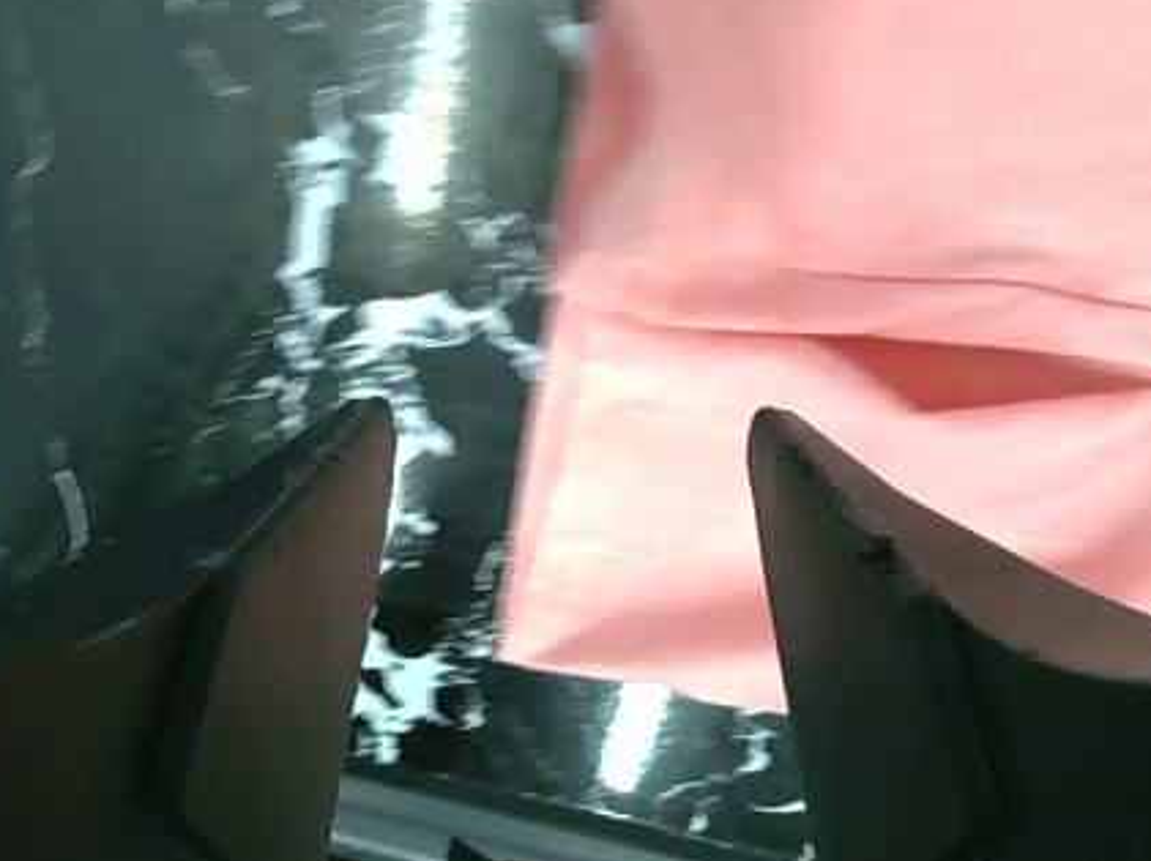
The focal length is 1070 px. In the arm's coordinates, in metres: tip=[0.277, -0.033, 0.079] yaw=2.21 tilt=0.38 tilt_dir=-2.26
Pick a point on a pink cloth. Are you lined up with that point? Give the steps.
Pink cloth: pixel (1012, 140)
Spot straight below the gripper: (602, 262)
Error right in the image: about 0.073 m
Error up in the image: about 0.022 m
Image right, in the arm's axes = (cos(yaw), sin(yaw)) = (cos(2.21), sin(2.21)) = (-0.597, 0.803)
Image up, in the arm's axes = (-sin(yaw), cos(yaw)) = (-0.803, -0.597)
Move = error right * image right + error up * image up = 0.073 * (-0.597, 0.803) + 0.022 * (-0.803, -0.597) = (-0.061, 0.045) m
Target = tip + move = (0.277, -0.033) + (-0.061, 0.045) = (0.216, 0.012) m
Length of the move = sqrt((-0.061)^2 + 0.045^2) = 0.076 m
Lined up (within 0.02 m)? 0.076 >= 0.02, so no
